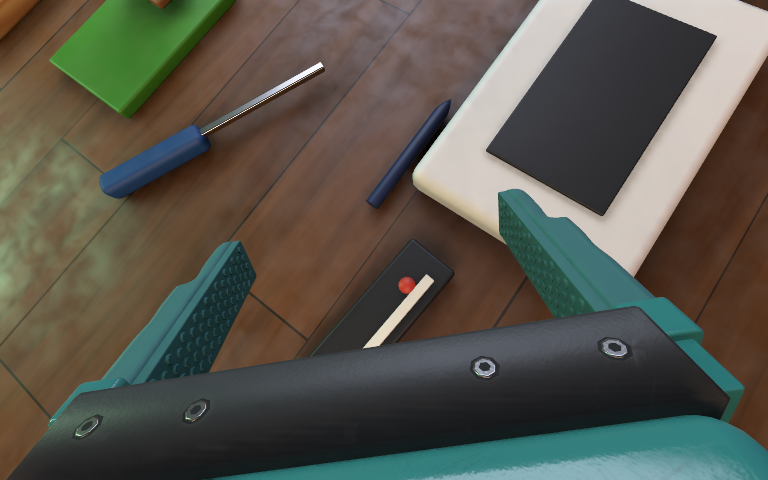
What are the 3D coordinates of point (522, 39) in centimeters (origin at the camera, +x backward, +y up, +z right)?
(-36.3, 20.9, 14.5)

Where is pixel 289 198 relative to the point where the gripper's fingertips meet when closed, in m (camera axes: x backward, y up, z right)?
(-0.236, 0.045, -0.100)

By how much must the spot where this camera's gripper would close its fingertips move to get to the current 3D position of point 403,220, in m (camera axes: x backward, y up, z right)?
(-0.215, 0.019, 0.027)

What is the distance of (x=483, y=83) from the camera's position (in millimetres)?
358

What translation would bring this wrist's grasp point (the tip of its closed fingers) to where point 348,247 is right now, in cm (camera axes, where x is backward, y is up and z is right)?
(-21.5, -1.0, -3.1)

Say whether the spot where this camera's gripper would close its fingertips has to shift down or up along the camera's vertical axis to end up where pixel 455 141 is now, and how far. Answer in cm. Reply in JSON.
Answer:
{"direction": "up", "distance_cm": 9.6}

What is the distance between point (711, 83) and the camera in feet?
1.078

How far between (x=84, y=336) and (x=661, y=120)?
0.622m

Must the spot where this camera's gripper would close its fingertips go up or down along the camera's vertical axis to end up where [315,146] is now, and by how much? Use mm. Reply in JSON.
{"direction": "up", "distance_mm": 106}

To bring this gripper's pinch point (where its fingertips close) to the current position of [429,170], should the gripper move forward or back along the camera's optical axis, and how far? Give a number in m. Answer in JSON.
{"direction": "forward", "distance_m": 0.188}

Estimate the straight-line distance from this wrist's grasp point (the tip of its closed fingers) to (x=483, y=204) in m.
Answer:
0.202

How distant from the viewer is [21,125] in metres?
0.459

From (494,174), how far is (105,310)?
43.7 cm

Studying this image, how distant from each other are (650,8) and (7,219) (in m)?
0.765

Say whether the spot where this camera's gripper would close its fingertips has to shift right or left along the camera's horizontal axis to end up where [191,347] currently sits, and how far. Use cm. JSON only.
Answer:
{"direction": "left", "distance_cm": 5.3}

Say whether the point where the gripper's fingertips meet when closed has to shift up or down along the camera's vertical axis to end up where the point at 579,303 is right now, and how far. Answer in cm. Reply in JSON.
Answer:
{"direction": "down", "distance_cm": 1.7}

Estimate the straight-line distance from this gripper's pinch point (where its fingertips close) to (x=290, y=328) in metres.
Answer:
0.238

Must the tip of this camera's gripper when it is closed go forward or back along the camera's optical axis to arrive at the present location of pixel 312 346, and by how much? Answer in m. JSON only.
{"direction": "forward", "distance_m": 0.194}

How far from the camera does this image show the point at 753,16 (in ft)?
1.116

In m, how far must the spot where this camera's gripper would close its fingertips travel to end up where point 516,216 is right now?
0.061
